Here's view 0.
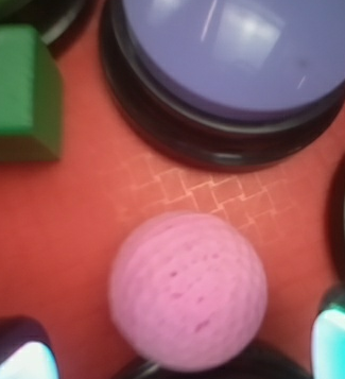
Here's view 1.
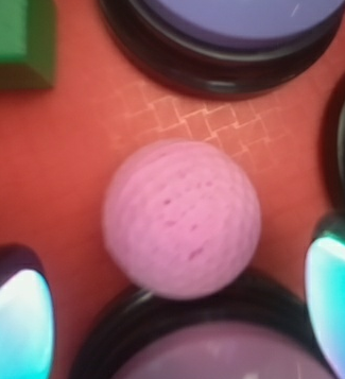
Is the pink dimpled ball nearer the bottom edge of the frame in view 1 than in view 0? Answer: no
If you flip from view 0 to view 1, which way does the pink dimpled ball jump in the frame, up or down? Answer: up
